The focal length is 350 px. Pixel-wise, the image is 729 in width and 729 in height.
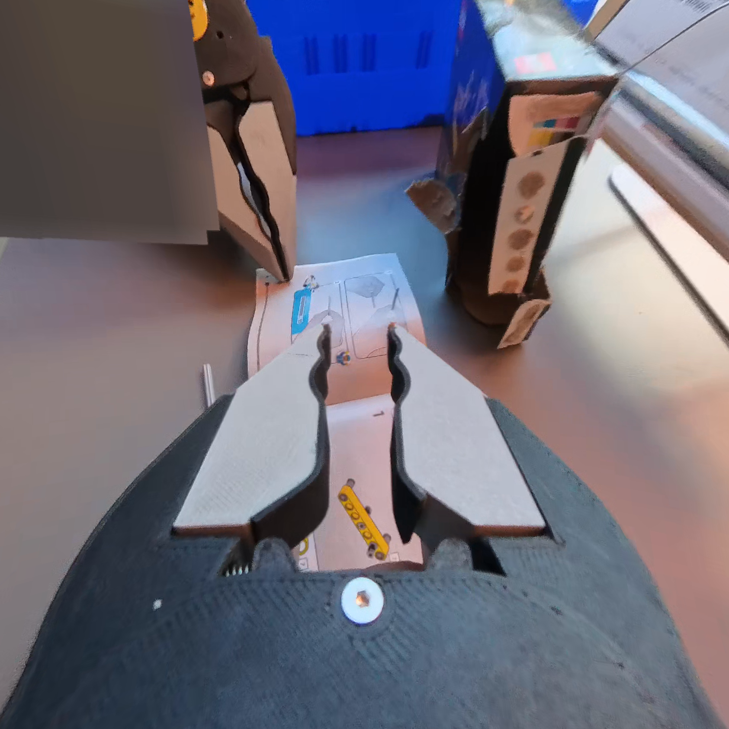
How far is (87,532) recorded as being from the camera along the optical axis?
164 millimetres

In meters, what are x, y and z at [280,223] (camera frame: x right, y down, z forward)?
(-0.054, -0.091, 0.222)

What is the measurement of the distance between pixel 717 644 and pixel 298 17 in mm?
434

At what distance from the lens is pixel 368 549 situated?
0.16 metres

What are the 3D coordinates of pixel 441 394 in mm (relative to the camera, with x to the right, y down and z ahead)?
(21, 8, 96)

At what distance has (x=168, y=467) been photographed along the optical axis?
7.4cm

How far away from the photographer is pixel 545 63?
143 mm

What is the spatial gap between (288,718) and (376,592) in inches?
0.67

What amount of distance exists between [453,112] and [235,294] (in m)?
0.20

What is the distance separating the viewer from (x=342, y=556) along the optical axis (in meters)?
0.16

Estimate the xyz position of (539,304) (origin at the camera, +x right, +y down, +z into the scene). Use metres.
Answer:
(0.091, -0.031, 0.181)

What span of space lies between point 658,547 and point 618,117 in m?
0.25

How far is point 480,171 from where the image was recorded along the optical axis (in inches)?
6.92

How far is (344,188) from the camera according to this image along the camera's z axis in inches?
11.72

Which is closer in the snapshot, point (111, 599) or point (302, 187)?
point (111, 599)

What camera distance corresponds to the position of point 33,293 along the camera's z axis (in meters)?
0.23

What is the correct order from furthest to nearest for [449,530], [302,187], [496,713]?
[302,187] > [449,530] > [496,713]

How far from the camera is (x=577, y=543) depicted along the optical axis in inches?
2.44

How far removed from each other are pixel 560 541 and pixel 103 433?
0.711ft

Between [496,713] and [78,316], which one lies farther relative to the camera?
[78,316]

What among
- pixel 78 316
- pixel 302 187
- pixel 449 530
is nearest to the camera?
pixel 449 530

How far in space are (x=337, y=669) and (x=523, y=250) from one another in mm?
170

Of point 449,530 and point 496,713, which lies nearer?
point 496,713
